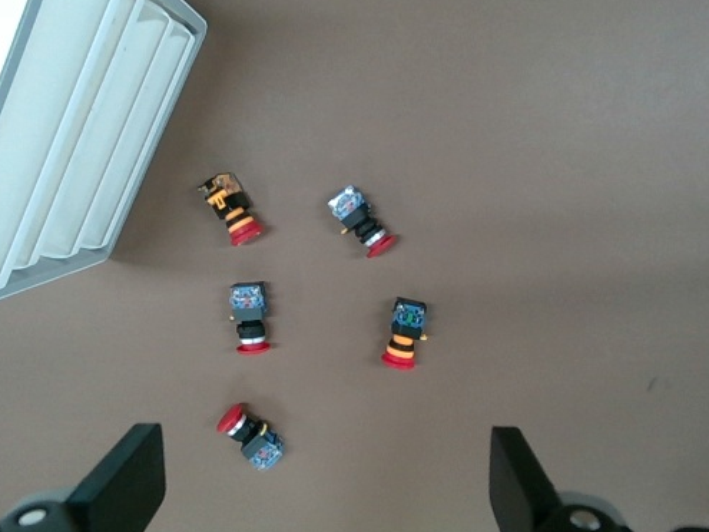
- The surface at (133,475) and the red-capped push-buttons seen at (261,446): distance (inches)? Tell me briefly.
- About 21.1 inches apart.
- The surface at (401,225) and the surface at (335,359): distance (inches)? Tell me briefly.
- About 6.8 inches apart.
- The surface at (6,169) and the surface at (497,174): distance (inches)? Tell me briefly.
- About 18.2 inches apart.
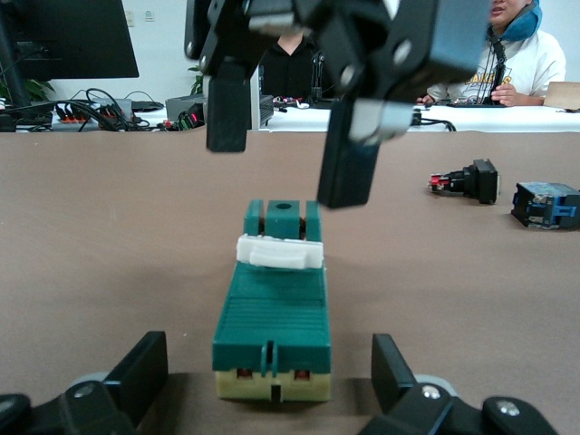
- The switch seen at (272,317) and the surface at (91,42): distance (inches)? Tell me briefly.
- About 39.8 inches apart.
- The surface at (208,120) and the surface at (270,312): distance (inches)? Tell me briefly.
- About 4.9 inches apart.
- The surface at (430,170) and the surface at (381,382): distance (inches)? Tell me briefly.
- About 14.6 inches apart.
